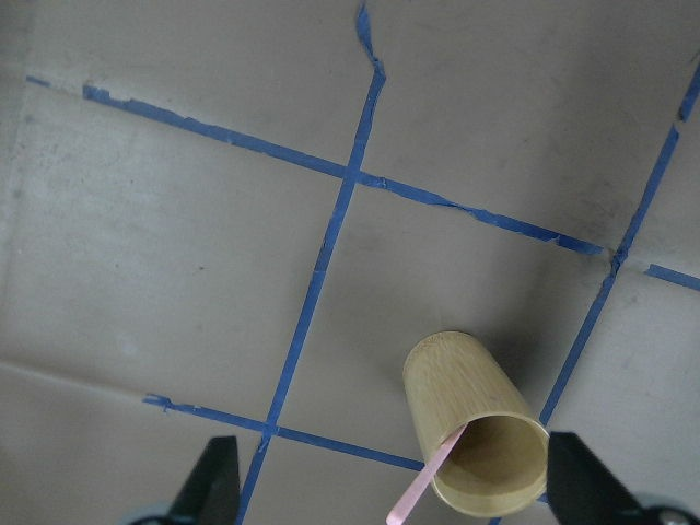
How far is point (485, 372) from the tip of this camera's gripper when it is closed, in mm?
223

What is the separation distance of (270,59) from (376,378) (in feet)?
0.900

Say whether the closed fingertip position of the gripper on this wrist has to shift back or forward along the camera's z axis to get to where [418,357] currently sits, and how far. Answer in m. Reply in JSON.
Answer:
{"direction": "forward", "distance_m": 0.260}

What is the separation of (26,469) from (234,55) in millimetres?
408

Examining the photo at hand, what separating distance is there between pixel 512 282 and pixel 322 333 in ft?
0.546

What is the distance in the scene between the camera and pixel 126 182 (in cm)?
39.1

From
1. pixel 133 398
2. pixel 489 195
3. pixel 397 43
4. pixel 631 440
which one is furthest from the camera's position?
pixel 631 440

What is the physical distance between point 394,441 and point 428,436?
13.4 cm

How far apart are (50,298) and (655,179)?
1.646ft

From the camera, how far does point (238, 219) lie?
1.319ft

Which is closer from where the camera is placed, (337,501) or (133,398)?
(133,398)

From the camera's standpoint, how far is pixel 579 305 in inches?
17.07

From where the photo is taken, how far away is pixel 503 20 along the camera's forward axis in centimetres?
37.2

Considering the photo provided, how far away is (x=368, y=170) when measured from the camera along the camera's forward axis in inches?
15.61

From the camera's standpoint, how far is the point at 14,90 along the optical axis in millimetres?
371

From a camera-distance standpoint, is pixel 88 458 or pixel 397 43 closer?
pixel 397 43

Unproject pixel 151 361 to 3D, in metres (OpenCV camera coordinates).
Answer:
(-0.174, 0.087, 0.431)

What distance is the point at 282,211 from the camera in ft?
1.319

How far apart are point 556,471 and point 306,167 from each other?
30.1cm

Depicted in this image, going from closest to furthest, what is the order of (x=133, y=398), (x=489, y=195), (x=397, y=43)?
1. (x=397, y=43)
2. (x=489, y=195)
3. (x=133, y=398)

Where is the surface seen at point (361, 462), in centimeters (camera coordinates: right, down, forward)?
(0.5, 18.6, 46.4)

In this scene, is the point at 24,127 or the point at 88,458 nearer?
the point at 24,127

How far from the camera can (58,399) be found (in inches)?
17.20

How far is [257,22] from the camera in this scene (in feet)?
1.200

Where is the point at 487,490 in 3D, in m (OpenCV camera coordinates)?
(0.091, 0.160, 0.349)

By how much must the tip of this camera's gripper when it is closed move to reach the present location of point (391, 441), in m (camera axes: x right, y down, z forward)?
(0.021, 0.106, 0.301)

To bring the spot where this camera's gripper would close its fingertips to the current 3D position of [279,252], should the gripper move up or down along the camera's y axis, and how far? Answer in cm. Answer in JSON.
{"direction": "up", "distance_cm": 6.6}
